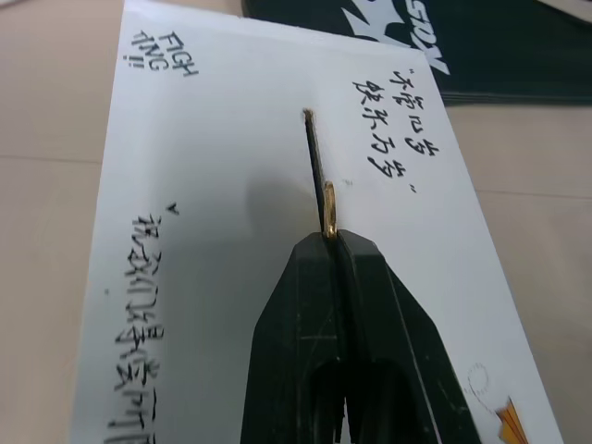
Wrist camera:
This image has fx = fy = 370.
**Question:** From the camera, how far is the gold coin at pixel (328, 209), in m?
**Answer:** 0.107

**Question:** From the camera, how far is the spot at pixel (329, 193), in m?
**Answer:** 0.114

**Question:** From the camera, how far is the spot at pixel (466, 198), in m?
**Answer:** 0.138

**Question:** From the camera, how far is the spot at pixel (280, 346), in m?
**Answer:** 0.061

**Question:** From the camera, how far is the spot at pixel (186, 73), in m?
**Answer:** 0.129

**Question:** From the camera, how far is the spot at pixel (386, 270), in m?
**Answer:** 0.072

